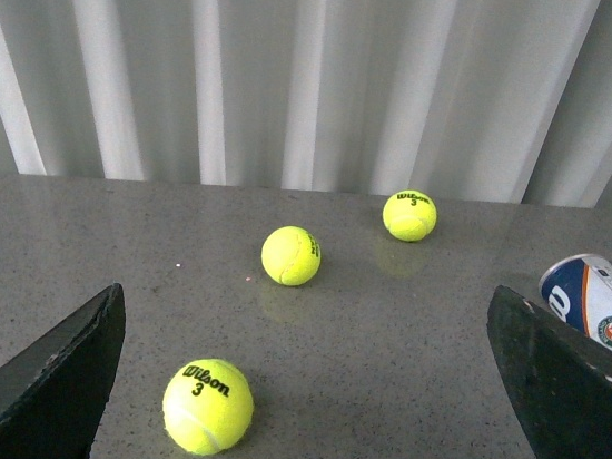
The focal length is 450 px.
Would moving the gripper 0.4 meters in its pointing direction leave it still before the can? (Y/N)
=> N
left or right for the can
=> right
